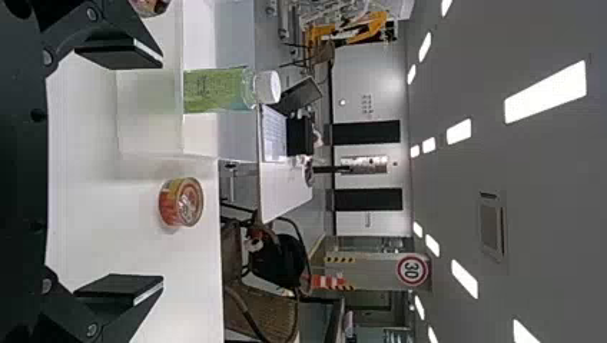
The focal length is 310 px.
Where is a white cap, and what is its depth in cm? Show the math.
Location: (268, 89)
Edge pixels: (265, 71), (269, 104)
Span in the image = √((269 - 265)² + (104 - 71)²) = 33 px
True span ≈ 4.1 cm
Distance from the camera = focal length × true span / span in the image = 310 × 4.1 / 33 = 38.5 cm
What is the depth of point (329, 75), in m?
6.877
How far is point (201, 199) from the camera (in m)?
0.511
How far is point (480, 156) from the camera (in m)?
3.882
